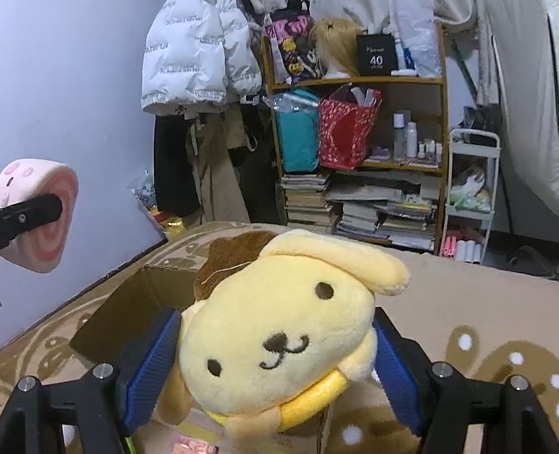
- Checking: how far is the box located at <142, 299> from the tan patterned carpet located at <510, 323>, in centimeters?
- Somewhere around 49.5 cm.
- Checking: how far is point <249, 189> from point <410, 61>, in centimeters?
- Somewhere around 86.6 cm.
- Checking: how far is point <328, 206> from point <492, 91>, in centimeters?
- Somewhere around 84.0 cm.
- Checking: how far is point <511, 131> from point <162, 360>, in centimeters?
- Somewhere around 104.8 cm.
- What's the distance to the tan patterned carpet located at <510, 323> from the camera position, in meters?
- I'd say 0.296 m.
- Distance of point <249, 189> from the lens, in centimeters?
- It's about 129.3 cm away.
